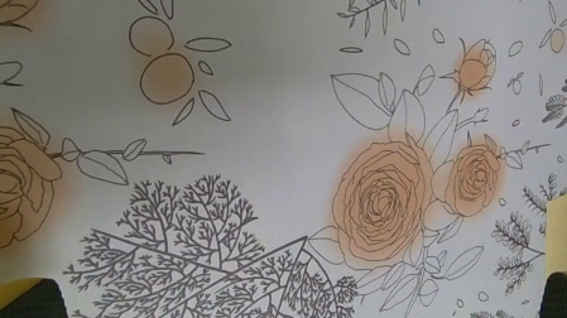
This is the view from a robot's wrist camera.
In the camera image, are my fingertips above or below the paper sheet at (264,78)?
below
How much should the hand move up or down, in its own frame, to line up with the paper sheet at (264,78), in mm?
up 26 mm
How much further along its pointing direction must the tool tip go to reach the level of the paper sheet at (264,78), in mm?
47 mm
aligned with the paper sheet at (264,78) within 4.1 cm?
yes
